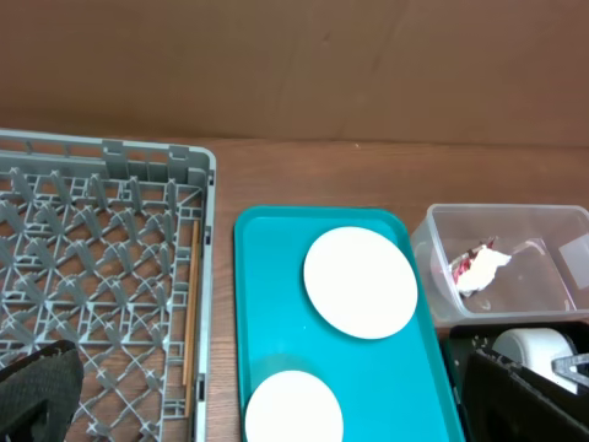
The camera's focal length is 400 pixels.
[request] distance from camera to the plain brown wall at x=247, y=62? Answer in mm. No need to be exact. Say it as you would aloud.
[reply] six hundred one millimetres
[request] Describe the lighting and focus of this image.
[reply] The scene is evenly lit and mostly in clear focus.
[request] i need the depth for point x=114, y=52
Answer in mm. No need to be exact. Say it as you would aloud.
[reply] five hundred fifty-one millimetres
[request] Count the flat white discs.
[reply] Two
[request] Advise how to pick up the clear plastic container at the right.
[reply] Grip it gently by the rim and keep it level so that its contents stay inside.
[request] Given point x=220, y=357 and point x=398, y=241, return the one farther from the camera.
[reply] point x=398, y=241
